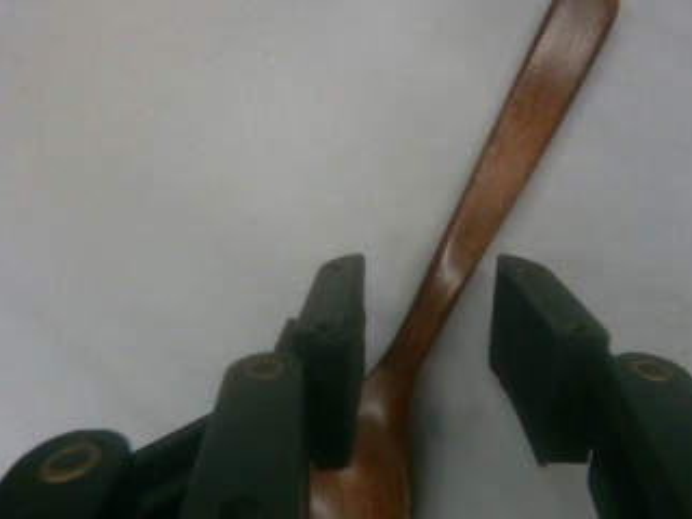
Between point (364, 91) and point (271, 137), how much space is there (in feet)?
0.092

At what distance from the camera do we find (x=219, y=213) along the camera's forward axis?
13.3 cm

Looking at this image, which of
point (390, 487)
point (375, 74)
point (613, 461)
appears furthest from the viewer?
point (375, 74)

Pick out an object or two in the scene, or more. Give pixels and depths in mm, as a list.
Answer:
- wooden spoon [491,184]: 110 mm

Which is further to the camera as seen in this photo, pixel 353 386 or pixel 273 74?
pixel 273 74

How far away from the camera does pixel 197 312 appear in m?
0.133

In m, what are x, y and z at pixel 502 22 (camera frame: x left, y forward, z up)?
(-0.041, 0.118, 0.061)

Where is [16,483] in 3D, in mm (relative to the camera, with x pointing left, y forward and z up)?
(36, 54, -25)

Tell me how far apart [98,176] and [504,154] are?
11.4 centimetres

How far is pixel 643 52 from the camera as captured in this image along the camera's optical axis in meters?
0.110

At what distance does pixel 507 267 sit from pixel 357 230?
0.045 meters

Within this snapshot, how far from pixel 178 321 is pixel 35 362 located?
4.6cm

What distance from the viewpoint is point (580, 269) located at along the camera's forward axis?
0.111 metres

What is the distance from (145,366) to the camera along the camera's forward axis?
136 mm

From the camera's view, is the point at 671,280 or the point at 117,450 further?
the point at 671,280

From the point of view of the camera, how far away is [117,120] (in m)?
0.142

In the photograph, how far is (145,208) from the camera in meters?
0.138

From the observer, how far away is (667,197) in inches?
4.24
